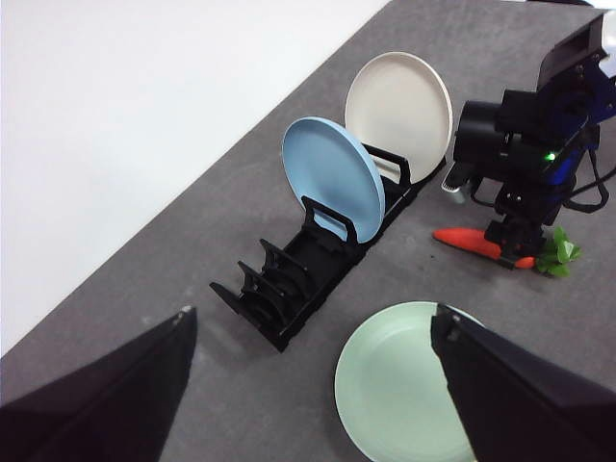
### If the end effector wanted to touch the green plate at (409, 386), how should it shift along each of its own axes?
right by 4.5 in, down by 11.4 in and forward by 12.4 in

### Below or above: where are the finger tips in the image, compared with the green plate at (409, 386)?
above

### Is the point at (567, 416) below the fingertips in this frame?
yes

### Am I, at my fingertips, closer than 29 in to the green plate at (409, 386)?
yes

